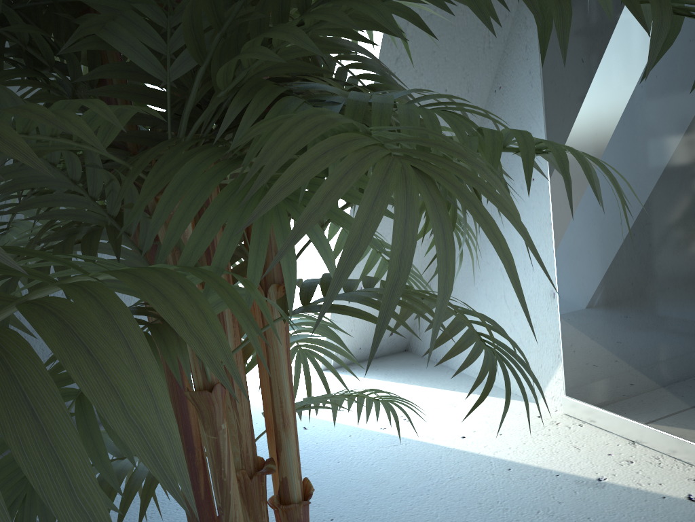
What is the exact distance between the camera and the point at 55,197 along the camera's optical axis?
1.58 ft

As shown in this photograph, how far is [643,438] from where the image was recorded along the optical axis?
161cm

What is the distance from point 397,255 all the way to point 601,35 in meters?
1.60

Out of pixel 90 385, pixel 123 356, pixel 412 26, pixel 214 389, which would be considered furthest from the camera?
pixel 412 26

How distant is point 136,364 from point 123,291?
0.22 metres

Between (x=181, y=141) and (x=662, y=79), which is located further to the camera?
(x=662, y=79)

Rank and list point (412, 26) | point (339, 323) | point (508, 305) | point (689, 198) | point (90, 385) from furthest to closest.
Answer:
point (339, 323), point (508, 305), point (412, 26), point (689, 198), point (90, 385)

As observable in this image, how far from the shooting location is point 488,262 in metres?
2.14

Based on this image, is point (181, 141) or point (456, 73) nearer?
point (181, 141)

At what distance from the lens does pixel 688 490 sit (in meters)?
1.38

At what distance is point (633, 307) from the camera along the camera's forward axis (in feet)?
5.21

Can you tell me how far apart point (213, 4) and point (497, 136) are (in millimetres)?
204

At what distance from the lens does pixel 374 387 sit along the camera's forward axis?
7.72ft

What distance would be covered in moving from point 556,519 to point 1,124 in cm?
140

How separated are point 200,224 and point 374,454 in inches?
59.9

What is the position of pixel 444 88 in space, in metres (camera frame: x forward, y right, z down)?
(1.91, 0.31, -0.55)

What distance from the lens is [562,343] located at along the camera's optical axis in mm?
1856

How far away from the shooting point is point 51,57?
50 cm

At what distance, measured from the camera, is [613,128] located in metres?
1.56

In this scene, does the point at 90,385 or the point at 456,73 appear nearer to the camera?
the point at 90,385

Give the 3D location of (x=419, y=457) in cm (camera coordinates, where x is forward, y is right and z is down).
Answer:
(170, 20, 56)

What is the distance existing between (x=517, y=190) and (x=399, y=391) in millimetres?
866

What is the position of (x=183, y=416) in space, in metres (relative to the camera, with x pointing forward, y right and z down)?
(0.57, -0.16, 0.15)
